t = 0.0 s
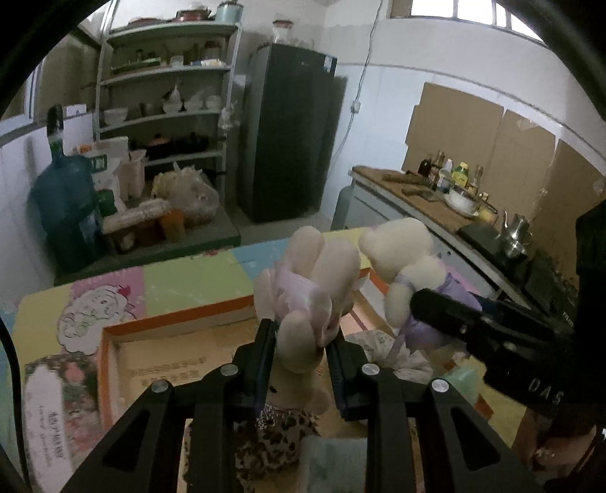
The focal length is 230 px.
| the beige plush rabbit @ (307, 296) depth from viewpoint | 94 mm |
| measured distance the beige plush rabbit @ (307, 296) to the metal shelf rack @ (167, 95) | 1959 mm |
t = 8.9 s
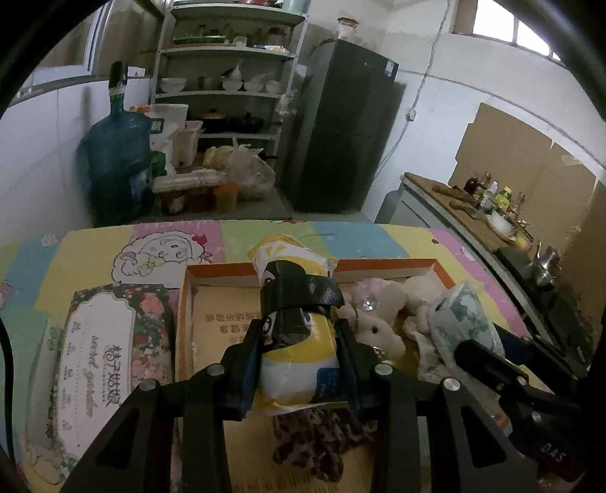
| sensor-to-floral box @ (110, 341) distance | 92 mm |
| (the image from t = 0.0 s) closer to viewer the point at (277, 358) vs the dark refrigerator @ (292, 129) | The point at (277, 358) |
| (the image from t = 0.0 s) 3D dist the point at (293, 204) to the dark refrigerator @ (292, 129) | 681 mm |
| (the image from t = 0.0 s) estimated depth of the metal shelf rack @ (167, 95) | 1175 mm |
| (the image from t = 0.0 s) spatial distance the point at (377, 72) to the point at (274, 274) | 1884 mm |
